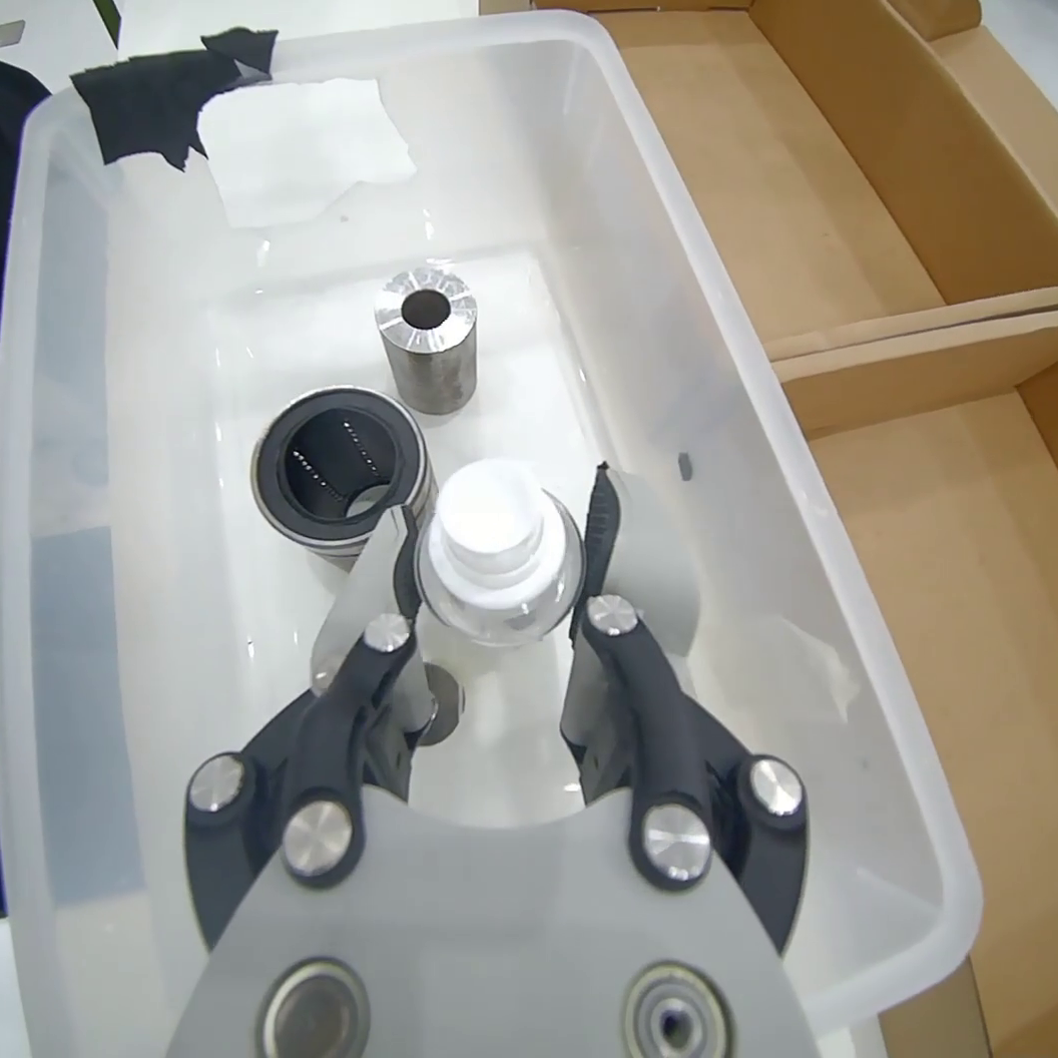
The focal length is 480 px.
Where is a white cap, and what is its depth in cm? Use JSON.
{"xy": [497, 534], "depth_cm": 8.8}
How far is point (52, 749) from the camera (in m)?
0.098
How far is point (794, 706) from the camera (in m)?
0.136
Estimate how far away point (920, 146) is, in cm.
24.5
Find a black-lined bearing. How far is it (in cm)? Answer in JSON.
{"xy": [346, 453], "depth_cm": 16.8}
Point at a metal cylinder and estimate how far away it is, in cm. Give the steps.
Position in the image: (426, 310)
Edge pixels: (425, 265), (425, 412)
Size in the image = 412 - 265 = 147 px
Real size ~ 5.9 cm
Distance from the camera = focal length * real size / size in the image = 480 * 5.9 / 147 = 19.3 cm
